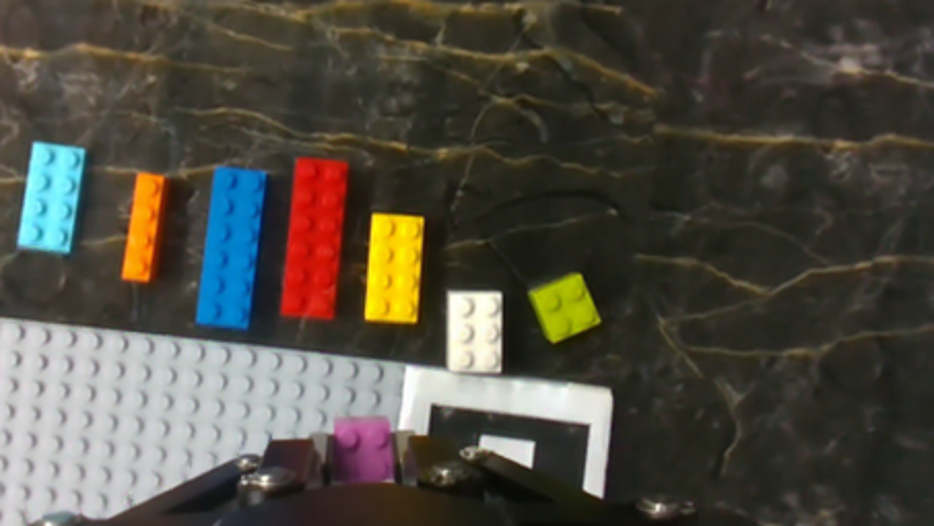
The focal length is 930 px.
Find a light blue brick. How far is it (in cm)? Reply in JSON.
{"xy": [54, 201], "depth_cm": 29.0}
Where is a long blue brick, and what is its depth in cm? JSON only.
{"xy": [234, 250], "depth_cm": 28.5}
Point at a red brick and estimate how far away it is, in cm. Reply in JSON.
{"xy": [316, 236], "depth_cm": 28.6}
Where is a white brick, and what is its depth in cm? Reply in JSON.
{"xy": [475, 333], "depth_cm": 28.6}
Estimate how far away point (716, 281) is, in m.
0.296
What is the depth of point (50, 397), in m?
0.290
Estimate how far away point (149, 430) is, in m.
0.291
